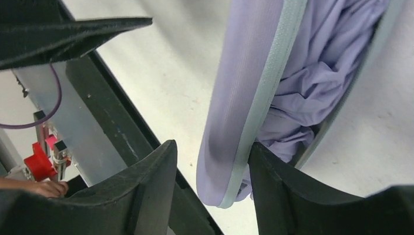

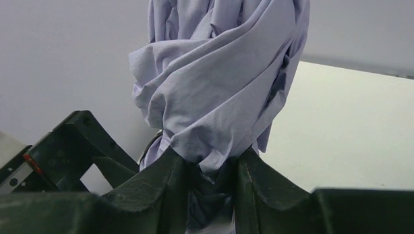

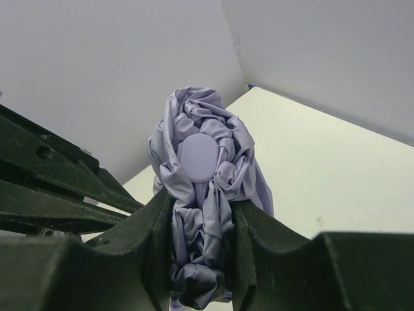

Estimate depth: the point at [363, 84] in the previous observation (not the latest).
~566 mm
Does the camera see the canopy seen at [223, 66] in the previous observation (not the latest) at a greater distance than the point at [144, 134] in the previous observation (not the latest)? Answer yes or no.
no
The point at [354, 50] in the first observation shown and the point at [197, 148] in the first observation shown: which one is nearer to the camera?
the point at [354, 50] in the first observation shown
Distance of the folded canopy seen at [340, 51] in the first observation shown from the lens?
~144 mm
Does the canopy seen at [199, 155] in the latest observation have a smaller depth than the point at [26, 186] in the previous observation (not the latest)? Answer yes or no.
yes
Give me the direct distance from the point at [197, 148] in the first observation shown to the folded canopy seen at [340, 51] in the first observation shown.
~209 mm
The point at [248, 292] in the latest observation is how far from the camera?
~87 mm
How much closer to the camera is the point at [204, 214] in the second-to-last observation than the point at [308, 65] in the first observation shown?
31 mm
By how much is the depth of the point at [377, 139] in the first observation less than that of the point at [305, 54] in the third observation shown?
512 mm
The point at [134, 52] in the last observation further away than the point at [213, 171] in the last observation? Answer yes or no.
yes
